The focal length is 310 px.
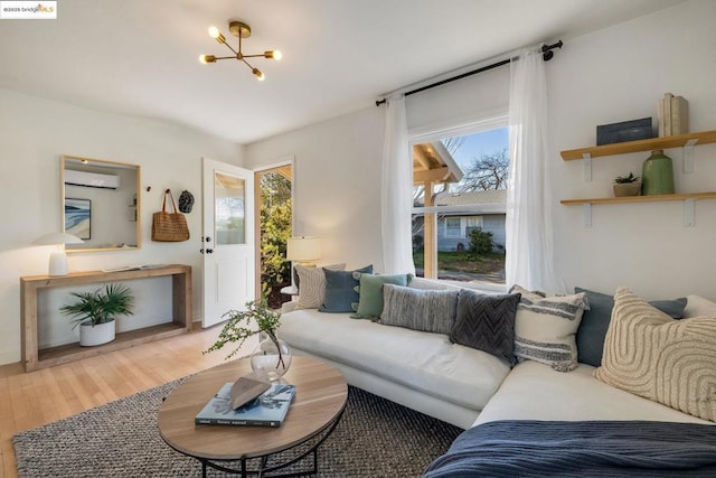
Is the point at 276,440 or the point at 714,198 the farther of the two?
the point at 714,198

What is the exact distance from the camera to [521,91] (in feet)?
7.47

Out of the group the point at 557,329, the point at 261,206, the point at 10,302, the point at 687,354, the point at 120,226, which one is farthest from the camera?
the point at 261,206

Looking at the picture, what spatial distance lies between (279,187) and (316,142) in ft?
6.75

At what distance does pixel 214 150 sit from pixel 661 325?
4.67 meters

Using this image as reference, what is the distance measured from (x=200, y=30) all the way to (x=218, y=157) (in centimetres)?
247

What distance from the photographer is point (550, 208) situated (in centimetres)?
222

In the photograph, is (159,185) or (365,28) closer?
(365,28)

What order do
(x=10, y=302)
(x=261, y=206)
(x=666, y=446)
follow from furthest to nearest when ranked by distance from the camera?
1. (x=261, y=206)
2. (x=10, y=302)
3. (x=666, y=446)

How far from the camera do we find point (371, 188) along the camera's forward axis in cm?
327

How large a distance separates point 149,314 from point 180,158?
1.92 meters

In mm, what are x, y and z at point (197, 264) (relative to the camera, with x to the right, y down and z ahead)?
(-2099, 336, 4070)

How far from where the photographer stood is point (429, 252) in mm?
3020

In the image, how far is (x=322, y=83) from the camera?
277 centimetres

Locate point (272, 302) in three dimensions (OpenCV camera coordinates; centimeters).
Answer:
(-145, 108, 529)

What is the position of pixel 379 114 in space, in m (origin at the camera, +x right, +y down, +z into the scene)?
(0.22, -1.27, 3.17)

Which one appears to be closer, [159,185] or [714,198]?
[714,198]

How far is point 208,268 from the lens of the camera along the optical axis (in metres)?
3.73

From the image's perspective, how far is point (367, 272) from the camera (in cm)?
278

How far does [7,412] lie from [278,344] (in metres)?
2.04

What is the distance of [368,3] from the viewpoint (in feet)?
5.99

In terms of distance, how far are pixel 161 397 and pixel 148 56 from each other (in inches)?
97.2

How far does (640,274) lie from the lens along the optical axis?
1978 millimetres
